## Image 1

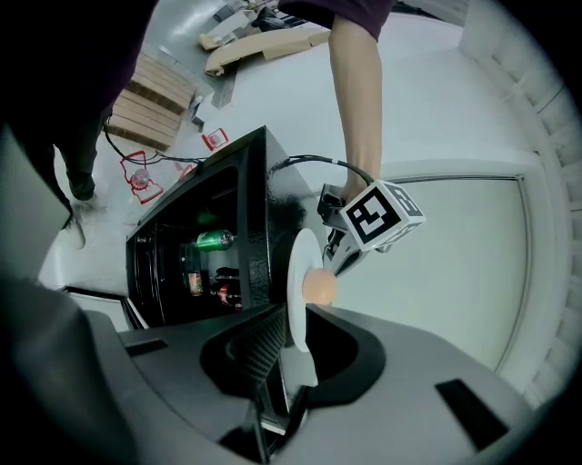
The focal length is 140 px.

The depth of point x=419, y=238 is 549 mm.
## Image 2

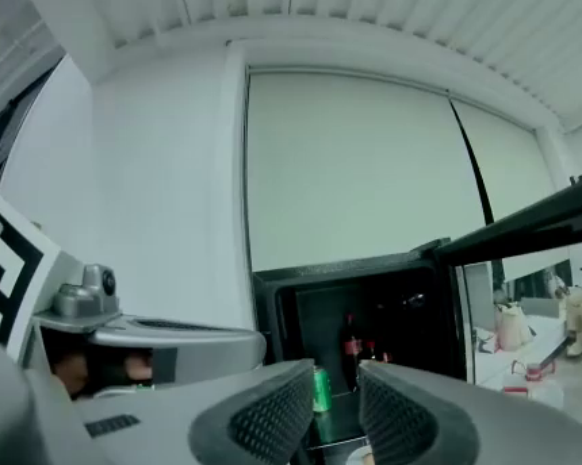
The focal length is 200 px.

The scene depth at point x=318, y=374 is 457 mm.
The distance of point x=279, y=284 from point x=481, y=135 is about 2306 mm.
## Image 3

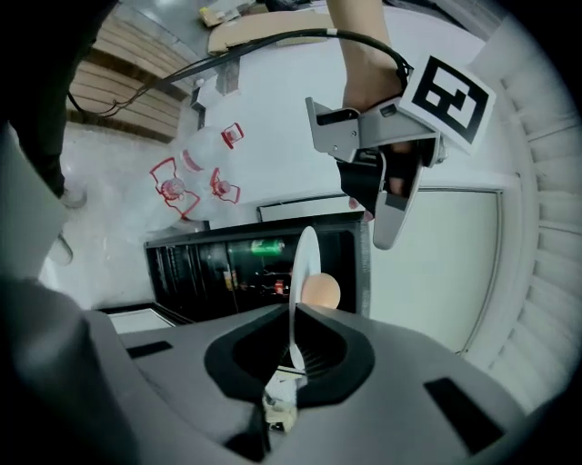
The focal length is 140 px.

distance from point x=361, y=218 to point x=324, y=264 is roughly 365 mm
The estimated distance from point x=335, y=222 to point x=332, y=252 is 324 mm.
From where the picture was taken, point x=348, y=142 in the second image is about 1246 mm away.
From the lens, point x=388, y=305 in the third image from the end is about 641 mm away.
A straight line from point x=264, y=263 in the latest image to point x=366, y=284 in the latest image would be 428 mm long.
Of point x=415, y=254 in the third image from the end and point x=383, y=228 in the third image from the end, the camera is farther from point x=415, y=254 in the third image from the end.
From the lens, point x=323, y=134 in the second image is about 1252 mm away.
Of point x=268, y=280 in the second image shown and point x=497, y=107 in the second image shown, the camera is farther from point x=497, y=107 in the second image shown.
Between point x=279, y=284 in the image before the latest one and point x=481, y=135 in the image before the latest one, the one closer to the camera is point x=279, y=284 in the image before the latest one.
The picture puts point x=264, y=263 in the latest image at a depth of 591 mm.
